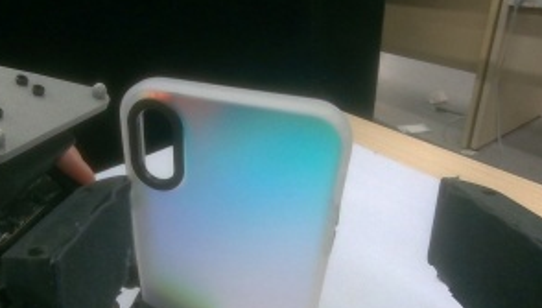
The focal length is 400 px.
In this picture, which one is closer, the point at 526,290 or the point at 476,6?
the point at 526,290

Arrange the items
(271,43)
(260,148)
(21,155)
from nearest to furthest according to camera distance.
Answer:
(260,148) < (21,155) < (271,43)

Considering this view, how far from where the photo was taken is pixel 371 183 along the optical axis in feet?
1.423

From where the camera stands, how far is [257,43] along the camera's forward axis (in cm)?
146.0

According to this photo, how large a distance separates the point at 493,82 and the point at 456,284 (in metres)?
1.741

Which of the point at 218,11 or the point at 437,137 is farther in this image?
the point at 437,137

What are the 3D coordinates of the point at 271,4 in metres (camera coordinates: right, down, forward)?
(0.000, -0.524, 1.436)

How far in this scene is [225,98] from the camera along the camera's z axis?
12.2 cm

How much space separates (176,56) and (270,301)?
120.5 centimetres

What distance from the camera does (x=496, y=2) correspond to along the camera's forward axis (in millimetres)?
1477

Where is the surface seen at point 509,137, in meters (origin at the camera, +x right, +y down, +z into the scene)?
(1.059, -0.072, 1.853)

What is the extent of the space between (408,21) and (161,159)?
5.186 ft

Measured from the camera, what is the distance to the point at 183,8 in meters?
1.235

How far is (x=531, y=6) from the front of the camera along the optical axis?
1411 mm

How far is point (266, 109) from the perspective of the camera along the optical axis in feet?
0.398

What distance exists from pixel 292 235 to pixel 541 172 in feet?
5.884

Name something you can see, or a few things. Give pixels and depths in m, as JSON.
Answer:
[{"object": "phone case", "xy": [236, 227], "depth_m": 0.142}]

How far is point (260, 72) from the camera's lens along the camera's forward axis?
1516 mm
